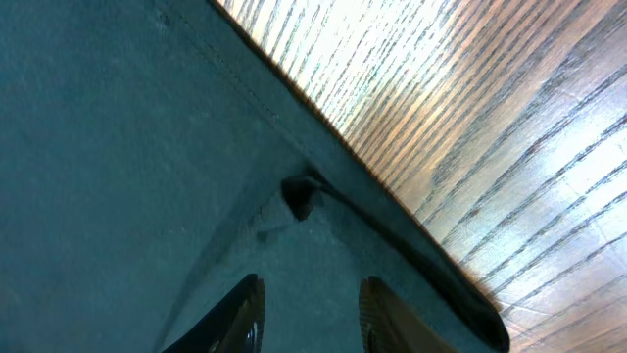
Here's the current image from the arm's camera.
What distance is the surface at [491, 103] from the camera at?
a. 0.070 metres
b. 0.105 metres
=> b.
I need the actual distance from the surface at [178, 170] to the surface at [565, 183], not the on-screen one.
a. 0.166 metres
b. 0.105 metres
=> a.
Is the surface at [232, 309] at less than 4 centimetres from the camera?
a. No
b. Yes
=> a.
